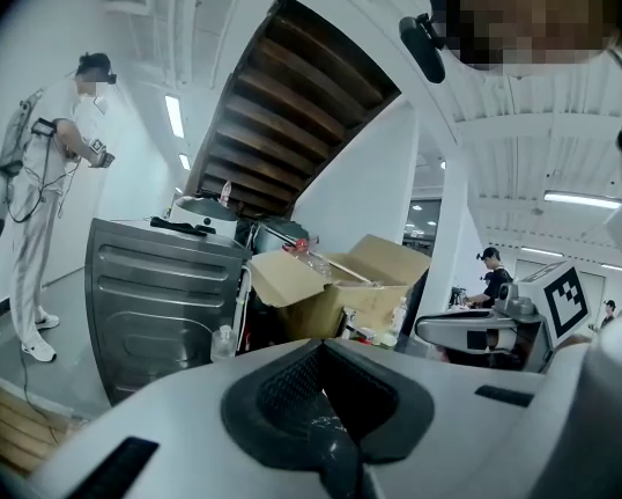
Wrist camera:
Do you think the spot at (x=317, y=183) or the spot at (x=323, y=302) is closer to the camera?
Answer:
the spot at (x=323, y=302)
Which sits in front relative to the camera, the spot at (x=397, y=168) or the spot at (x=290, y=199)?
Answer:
the spot at (x=397, y=168)
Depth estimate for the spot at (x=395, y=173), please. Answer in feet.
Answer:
4.3 feet
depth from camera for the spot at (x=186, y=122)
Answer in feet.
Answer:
8.0 feet
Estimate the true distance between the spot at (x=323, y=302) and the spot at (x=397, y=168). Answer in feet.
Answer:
4.2 feet
